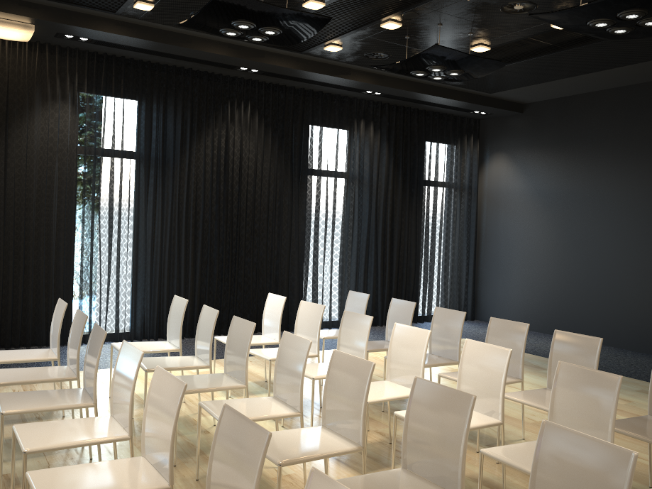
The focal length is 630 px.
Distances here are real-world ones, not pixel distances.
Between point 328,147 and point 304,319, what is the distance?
4251 millimetres

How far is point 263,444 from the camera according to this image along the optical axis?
2.02 metres

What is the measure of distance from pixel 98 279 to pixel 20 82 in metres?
2.38

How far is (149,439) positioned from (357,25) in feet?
17.0

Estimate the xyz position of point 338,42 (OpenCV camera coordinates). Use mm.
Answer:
(140, -2341, 7264)

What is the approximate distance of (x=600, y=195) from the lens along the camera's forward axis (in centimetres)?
908

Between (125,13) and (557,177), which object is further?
(557,177)

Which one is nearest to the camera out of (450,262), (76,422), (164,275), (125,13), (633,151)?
(76,422)

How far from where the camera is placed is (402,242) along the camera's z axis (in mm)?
10035

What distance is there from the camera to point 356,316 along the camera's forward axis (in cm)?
491

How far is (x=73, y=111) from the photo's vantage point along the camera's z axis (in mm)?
7261

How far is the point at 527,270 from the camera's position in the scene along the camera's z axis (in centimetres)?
1016

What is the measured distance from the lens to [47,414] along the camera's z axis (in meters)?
4.87

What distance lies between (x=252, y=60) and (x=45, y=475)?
5990mm

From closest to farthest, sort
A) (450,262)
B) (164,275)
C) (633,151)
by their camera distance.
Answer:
(164,275) < (633,151) < (450,262)

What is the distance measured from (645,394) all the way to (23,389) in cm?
586

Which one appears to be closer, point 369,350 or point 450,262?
point 369,350

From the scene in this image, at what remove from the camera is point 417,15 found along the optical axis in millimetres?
6224

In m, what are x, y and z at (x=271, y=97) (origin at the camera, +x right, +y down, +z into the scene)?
(-0.75, -2.01, 8.61)

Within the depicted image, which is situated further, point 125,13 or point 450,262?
point 450,262

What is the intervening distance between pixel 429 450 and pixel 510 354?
1135 millimetres

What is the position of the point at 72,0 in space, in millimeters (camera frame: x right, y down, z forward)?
(-2532, -2433, 6249)

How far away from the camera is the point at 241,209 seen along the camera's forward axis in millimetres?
8512
